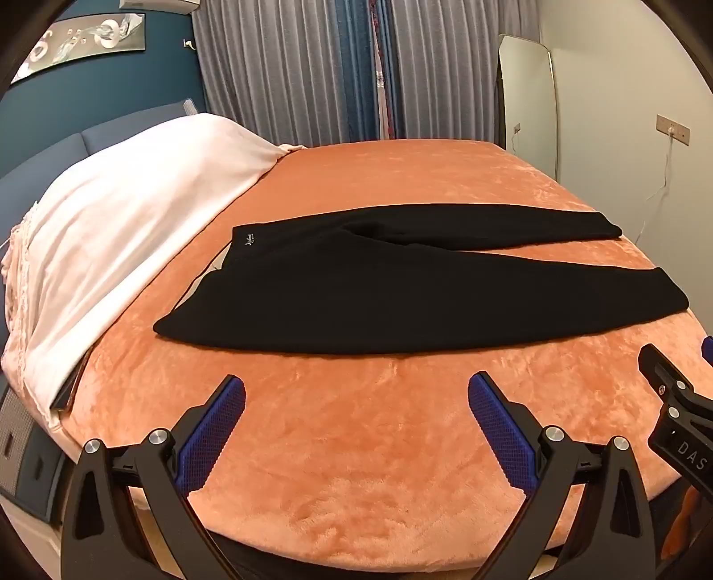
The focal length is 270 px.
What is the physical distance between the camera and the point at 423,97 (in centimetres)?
159.6

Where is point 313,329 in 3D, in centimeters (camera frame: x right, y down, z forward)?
(-4.8, 3.4, 31.2)

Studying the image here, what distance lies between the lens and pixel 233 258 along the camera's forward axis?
1.655ft

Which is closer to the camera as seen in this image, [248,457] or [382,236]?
[248,457]

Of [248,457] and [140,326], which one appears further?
[140,326]

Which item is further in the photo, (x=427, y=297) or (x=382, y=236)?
(x=382, y=236)

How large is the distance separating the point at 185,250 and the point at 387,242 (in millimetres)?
505

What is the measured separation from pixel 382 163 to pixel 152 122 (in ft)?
4.891

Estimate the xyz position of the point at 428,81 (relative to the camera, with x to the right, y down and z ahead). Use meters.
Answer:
(0.531, -1.595, 1.505)

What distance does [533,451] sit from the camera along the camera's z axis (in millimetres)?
58

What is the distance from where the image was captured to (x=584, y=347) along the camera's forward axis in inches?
9.54

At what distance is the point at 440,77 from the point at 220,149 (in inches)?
65.95

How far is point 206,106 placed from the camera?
1709mm

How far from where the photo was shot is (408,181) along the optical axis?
746 mm

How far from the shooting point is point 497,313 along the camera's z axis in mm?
298

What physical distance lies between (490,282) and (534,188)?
1.964 ft

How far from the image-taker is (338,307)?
13.15 inches
